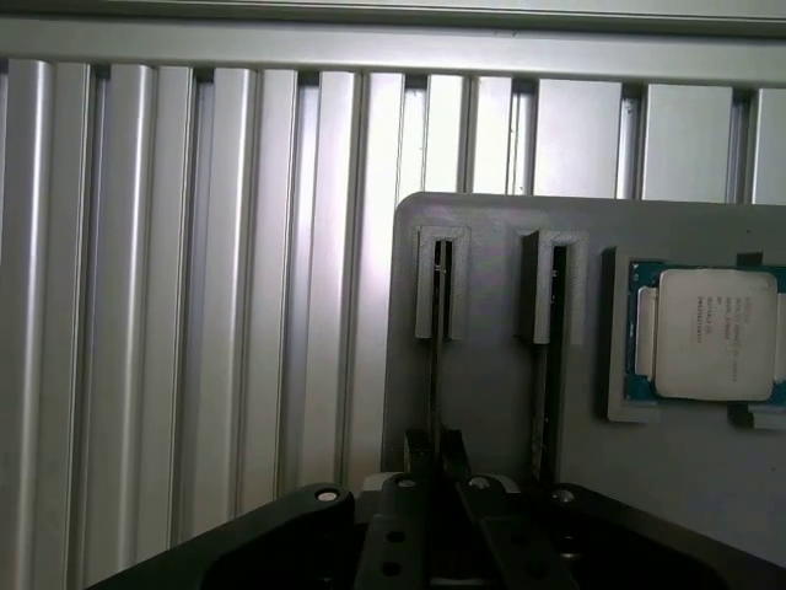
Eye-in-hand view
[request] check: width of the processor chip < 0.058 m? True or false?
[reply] true
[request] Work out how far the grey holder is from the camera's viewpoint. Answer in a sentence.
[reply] The grey holder is at a depth of 0.171 m.
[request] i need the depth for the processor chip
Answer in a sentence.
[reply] Relative to the camera, the processor chip sits at a depth of 0.154 m.
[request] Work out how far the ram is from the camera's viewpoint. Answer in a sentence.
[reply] The ram is at a depth of 0.154 m.
